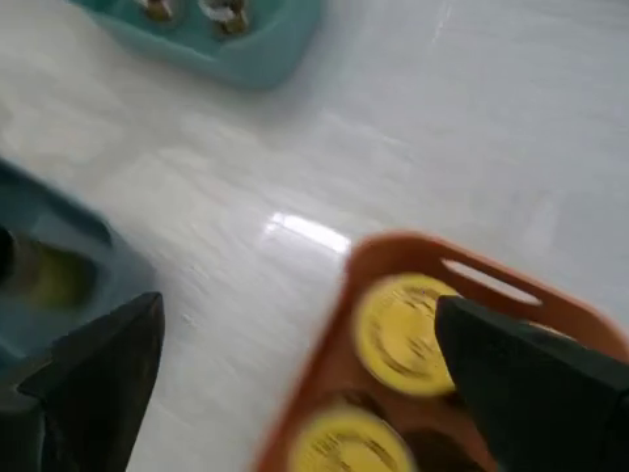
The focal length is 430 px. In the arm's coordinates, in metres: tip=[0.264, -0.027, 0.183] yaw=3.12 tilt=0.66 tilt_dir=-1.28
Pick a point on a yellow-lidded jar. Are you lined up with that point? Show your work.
Yellow-lidded jar: pixel (397, 349)
Spot straight below the gripper: (338, 334)
Offset right in the image ≈ 0.028 m
Offset up in the image ≈ -0.009 m
Image right, in the arm's axes = (cos(yaw), sin(yaw)) = (cos(3.12), sin(3.12)) = (-1.000, 0.022)
Image up, in the arm's axes = (-sin(yaw), cos(yaw)) = (-0.022, -1.000)
Move = offset right * image right + offset up * image up = 0.028 * (-1.000, 0.022) + (-0.009) * (-0.022, -1.000) = (-0.028, 0.010) m
Target = tip + move = (0.264, -0.027) + (-0.028, 0.010) = (0.236, -0.017) m
Length of the move = sqrt((-0.028)^2 + 0.010^2) = 0.030 m
Lined up (within 0.02 m)? 0.030 >= 0.02, so no
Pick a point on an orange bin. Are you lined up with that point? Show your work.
Orange bin: pixel (397, 253)
Spot straight below the gripper: (338, 334)
Offset right in the image ≈ 0.034 m
Offset up in the image ≈ 0.041 m
Image right, in the arm's axes = (cos(yaw), sin(yaw)) = (cos(3.12), sin(3.12)) = (-1.000, 0.022)
Image up, in the arm's axes = (-sin(yaw), cos(yaw)) = (-0.022, -1.000)
Move = offset right * image right + offset up * image up = 0.034 * (-1.000, 0.022) + 0.041 * (-0.022, -1.000) = (-0.035, -0.040) m
Target = tip + move = (0.264, -0.027) + (-0.035, -0.040) = (0.229, -0.067) m
Length of the move = sqrt((-0.035)^2 + (-0.040)^2) = 0.053 m
Lined up (within 0.02 m)? 0.053 >= 0.02, so no
